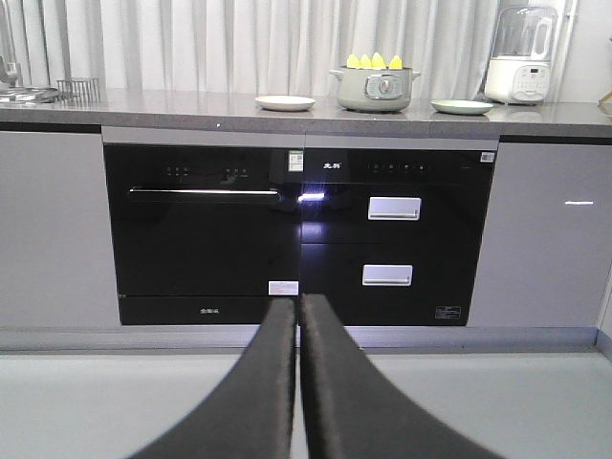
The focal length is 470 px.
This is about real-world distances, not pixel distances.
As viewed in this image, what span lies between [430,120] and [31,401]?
4.631 ft

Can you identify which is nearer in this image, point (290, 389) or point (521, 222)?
point (290, 389)

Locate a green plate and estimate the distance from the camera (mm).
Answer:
(461, 106), 1488 mm

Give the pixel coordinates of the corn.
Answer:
(373, 61)

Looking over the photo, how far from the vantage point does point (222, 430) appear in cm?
6.4

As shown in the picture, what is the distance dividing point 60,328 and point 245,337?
60.3 centimetres

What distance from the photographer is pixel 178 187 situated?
142.5 cm

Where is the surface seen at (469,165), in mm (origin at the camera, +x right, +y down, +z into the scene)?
(532, -133, 1451)

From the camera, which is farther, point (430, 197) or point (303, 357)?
point (430, 197)

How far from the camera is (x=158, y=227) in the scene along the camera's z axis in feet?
4.786

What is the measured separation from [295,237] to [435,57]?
101.5 cm

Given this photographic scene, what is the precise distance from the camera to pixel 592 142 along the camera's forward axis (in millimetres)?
1445

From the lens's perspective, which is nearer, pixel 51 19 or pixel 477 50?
pixel 51 19

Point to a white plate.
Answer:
[284,102]

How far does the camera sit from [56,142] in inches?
53.51

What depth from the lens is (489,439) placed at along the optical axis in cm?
130.5

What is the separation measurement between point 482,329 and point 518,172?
56.7 cm

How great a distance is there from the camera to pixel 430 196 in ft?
4.852

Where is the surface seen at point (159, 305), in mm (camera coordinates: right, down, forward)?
(-443, 314, 1554)

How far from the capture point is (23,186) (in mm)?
1395

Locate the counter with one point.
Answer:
[143,105]

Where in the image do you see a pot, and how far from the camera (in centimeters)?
(375, 91), 144.4 centimeters
